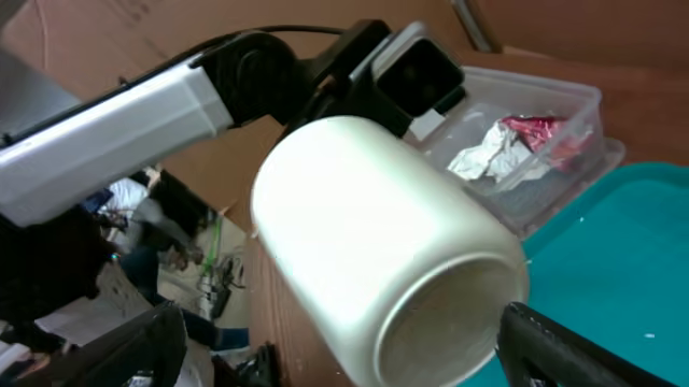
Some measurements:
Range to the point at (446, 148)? 26.6 inches.
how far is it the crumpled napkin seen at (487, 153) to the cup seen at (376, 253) 20.2 inches.
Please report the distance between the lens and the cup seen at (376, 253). 3.7 inches.
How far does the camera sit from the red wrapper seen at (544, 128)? 19.6 inches.
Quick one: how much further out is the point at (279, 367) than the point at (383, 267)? 19.4 inches.
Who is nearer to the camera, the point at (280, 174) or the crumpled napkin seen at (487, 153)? The point at (280, 174).
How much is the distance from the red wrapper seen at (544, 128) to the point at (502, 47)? 16.1 inches.
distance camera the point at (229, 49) 9.2 inches.
